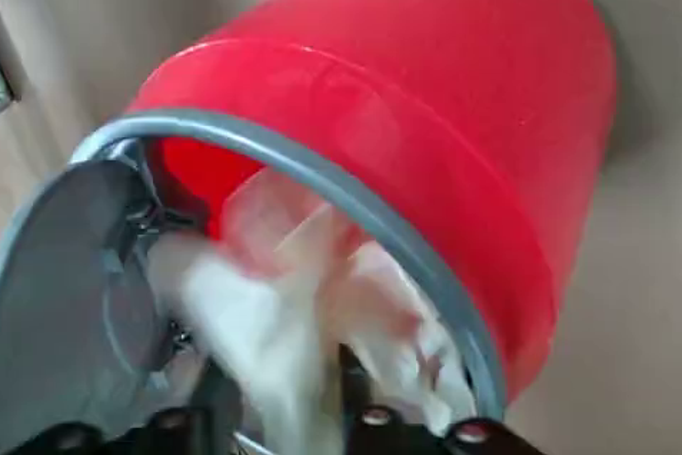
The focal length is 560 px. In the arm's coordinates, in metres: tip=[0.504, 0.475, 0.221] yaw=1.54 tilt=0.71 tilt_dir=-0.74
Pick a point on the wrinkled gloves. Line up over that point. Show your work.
Wrinkled gloves: pixel (275, 315)
Spot straight below the gripper: (290, 368)
Error right in the image: about -0.005 m
Error up in the image: about 0.016 m
Image right, in the arm's axes = (cos(yaw), sin(yaw)) = (cos(1.54), sin(1.54)) = (0.031, 1.000)
Image up, in the arm's axes = (-sin(yaw), cos(yaw)) = (-1.000, 0.031)
Move = error right * image right + error up * image up = -0.005 * (0.031, 1.000) + 0.016 * (-1.000, 0.031) = (-0.016, -0.005) m
Goal = tip + move = (0.504, 0.475) + (-0.016, -0.005) = (0.488, 0.470) m
Distance to move = sqrt((-0.016)^2 + (-0.005)^2) = 0.017 m
Already lined up (within 0.02 m)? 0.017 < 0.02, so yes
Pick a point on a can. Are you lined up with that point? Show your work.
Can: pixel (461, 86)
Spot straight below the gripper: (290, 368)
Error right in the image: about 0.018 m
Error up in the image: about 0.061 m
Image right, in the arm's axes = (cos(yaw), sin(yaw)) = (cos(1.54), sin(1.54)) = (0.031, 1.000)
Image up, in the arm's axes = (-sin(yaw), cos(yaw)) = (-1.000, 0.031)
Move = error right * image right + error up * image up = 0.018 * (0.031, 1.000) + 0.061 * (-1.000, 0.031) = (-0.060, 0.020) m
Goal = tip + move = (0.504, 0.475) + (-0.060, 0.020) = (0.444, 0.495) m
Distance to move = sqrt((-0.060)^2 + 0.020^2) = 0.063 m
Lined up (within 0.02 m)? 0.063 >= 0.02, so no
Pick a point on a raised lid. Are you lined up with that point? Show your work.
Raised lid: pixel (47, 315)
Spot straight below the gripper: (290, 368)
Error right in the image: about -0.057 m
Error up in the image: about 0.020 m
Image right, in the arm's axes = (cos(yaw), sin(yaw)) = (cos(1.54), sin(1.54)) = (0.031, 1.000)
Image up, in the arm's axes = (-sin(yaw), cos(yaw)) = (-1.000, 0.031)
Move = error right * image right + error up * image up = -0.057 * (0.031, 1.000) + 0.020 * (-1.000, 0.031) = (-0.022, -0.056) m
Goal = tip + move = (0.504, 0.475) + (-0.022, -0.056) = (0.482, 0.419) m
Distance to move = sqrt((-0.022)^2 + (-0.056)^2) = 0.060 m
Lined up (within 0.02 m)? 0.060 >= 0.02, so no
